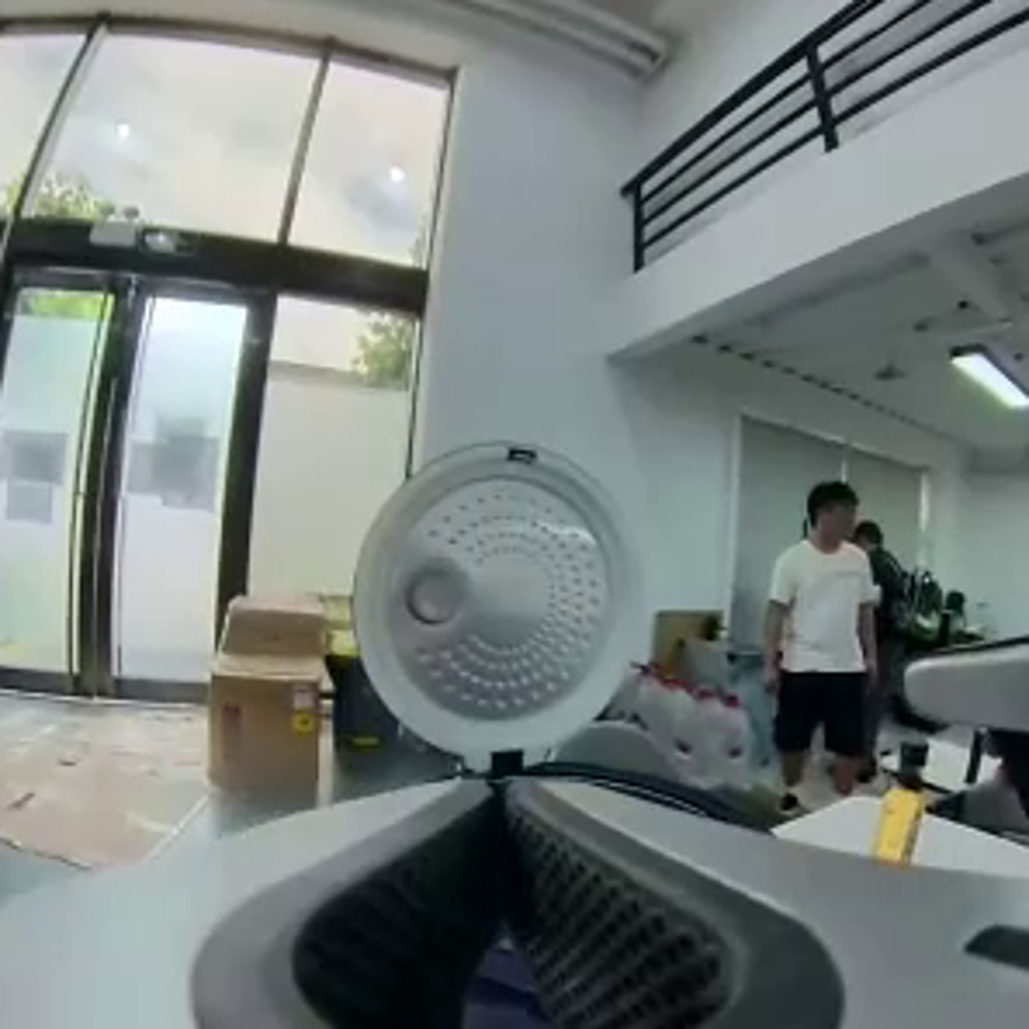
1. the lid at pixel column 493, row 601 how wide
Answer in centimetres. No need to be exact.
27 centimetres
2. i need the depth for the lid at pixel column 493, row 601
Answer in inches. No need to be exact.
It's 19 inches away.
